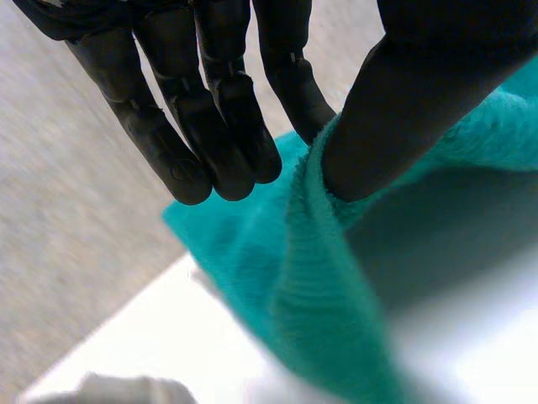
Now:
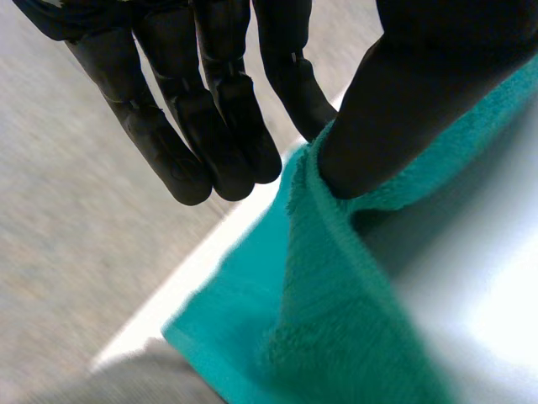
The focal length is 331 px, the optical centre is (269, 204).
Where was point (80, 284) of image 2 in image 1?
[28, 301]
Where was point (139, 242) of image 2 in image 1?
[101, 261]
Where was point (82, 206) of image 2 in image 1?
[44, 216]
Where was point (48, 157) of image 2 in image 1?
[14, 161]
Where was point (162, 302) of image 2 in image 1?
[116, 329]
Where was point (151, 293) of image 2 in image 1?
[107, 317]
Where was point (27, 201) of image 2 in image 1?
out of view
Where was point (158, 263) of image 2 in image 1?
[119, 285]
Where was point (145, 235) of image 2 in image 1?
[109, 253]
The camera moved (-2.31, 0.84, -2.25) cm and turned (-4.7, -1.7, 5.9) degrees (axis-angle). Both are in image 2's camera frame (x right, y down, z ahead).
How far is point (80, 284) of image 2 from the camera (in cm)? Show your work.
Match in image 1: (28, 301)
Lens distortion: small
Corrected for the turn = (28, 301) rotated by (4.7, 1.7, -5.9) degrees = (57, 293)
Disparity in x = 57 - 80 = -23 px
Pixels from centre = 57 - 269 = -212 px
Depth = (focal length * move right - pixels from centre * move ahead) / disparity = (331 * (-2.31) - (-212) * (-2.25)) / (-23) = (-764.61 - 477) / (-23) = -1241.61 / (-23) = 54.0 cm
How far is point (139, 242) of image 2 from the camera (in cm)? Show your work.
Match in image 1: (101, 261)
Lens distortion: small
Corrected for the turn = (101, 261) rotated by (4.7, 1.7, -5.9) degrees = (120, 249)
Disparity in x = 120 - 139 = -19 px
Pixels from centre = 120 - 269 = -149 px
Depth = (focal length * move right - pixels from centre * move ahead) / disparity = (331 * (-2.31) - (-149) * (-2.25)) / (-19) = (-764.61 - 335.25) / (-19) = -1099.86 / (-19) = 57.9 cm
